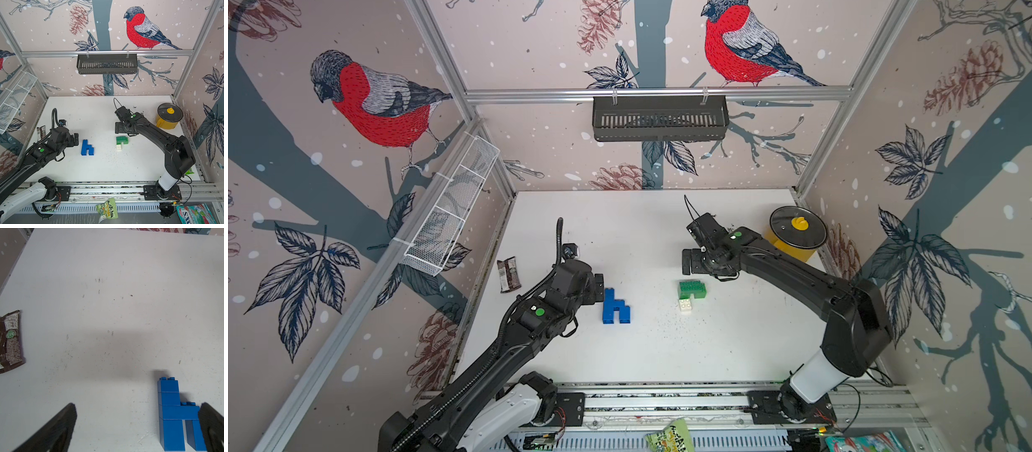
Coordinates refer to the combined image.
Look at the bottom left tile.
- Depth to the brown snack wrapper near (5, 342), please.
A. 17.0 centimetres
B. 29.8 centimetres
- B. 29.8 centimetres
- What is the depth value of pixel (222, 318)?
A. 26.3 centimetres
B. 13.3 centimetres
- A. 26.3 centimetres
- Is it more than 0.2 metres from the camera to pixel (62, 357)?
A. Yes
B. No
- A. Yes
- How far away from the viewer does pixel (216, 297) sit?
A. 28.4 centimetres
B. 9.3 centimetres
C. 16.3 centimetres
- A. 28.4 centimetres
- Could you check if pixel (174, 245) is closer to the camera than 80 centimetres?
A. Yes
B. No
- A. Yes
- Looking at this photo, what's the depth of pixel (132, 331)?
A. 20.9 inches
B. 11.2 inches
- B. 11.2 inches
